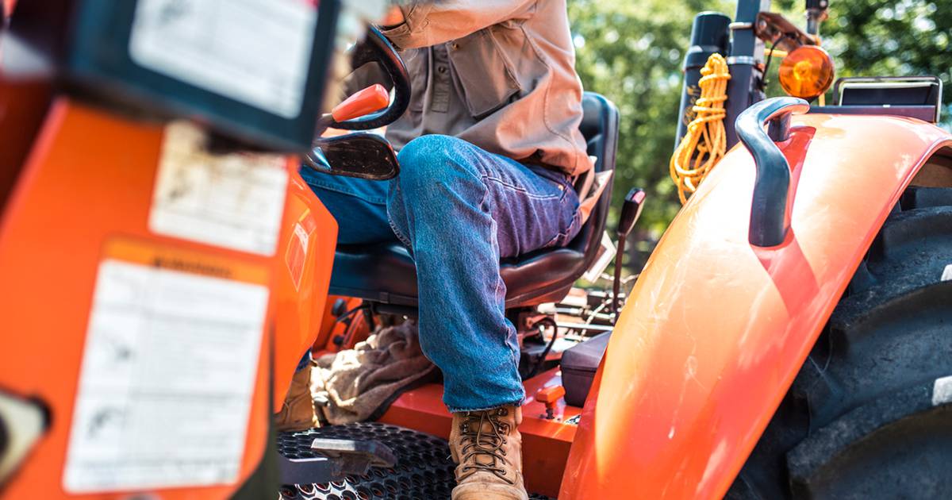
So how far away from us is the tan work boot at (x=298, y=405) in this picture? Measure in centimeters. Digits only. 222.2
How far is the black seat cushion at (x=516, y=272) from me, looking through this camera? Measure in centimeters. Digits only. 221.1
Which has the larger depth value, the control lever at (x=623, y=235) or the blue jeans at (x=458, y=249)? control lever
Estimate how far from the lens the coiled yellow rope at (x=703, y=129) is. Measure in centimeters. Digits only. 238.7
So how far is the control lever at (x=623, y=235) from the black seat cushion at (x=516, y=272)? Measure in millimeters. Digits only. 620
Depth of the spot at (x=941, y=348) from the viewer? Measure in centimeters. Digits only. 170.4
